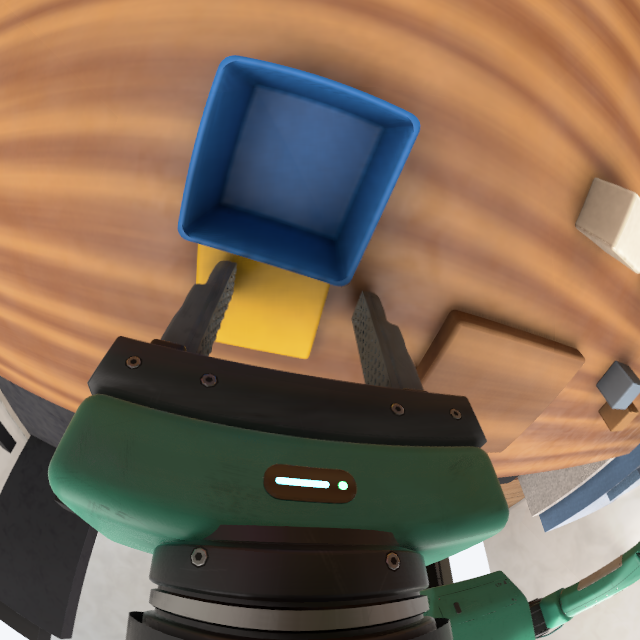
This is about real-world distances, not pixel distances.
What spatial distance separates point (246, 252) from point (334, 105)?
7.9 cm

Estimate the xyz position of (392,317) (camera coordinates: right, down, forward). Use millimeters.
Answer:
(45, -2, 183)

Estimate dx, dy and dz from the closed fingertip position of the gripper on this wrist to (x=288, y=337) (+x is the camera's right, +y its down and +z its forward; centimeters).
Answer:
(-0.7, 2.6, 1.8)

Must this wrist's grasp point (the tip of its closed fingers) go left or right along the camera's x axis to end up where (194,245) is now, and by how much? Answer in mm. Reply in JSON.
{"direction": "left", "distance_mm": 58}

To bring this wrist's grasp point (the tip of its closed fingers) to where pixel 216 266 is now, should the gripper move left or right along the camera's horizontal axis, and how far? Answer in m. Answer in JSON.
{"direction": "left", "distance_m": 0.039}

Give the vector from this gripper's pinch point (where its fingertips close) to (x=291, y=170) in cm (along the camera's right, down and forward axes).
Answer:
(-0.1, -5.6, -3.2)

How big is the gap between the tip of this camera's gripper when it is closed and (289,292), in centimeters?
0.4

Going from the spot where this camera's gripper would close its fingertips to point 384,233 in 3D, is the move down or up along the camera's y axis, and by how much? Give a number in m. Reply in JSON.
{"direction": "up", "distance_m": 0.031}

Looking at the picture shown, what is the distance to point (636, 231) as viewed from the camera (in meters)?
0.100

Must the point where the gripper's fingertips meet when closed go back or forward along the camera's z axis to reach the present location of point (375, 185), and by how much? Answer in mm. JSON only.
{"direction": "back", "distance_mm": 56}

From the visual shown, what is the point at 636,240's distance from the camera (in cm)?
10.3

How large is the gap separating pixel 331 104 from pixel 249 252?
0.078 metres

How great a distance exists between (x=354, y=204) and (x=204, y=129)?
78 millimetres

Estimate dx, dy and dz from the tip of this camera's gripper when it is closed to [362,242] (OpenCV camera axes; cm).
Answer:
(2.8, -1.2, -5.9)

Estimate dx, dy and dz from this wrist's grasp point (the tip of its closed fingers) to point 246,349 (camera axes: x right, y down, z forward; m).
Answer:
(-0.037, 0.036, 0.034)

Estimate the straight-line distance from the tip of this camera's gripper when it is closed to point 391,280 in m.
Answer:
0.055

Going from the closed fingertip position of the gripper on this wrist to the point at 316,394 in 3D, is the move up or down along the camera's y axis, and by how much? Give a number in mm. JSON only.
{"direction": "down", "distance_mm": 35}

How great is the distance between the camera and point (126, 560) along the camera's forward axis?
95.15 inches

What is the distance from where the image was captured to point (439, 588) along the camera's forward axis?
0.443 m

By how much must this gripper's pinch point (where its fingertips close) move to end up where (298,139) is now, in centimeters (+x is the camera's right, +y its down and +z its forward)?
(0.3, -6.9, -4.1)
